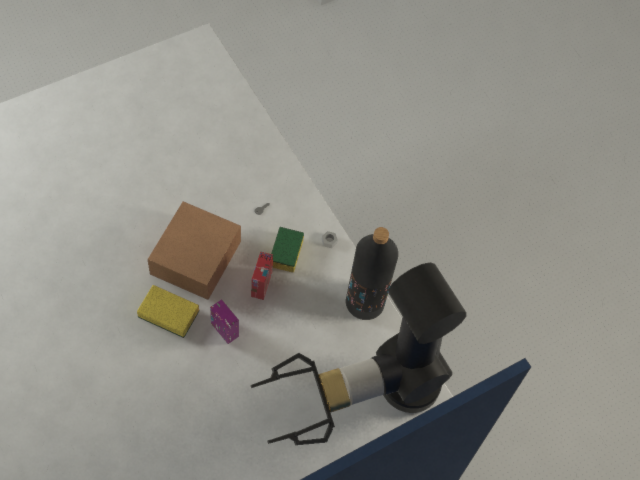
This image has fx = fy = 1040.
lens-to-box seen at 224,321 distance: 216 centimeters
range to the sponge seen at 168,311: 223 centimeters
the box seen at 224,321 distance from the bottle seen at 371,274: 33 centimeters
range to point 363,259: 208 centimeters
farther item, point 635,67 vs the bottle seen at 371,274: point 635,67
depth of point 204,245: 226 centimeters
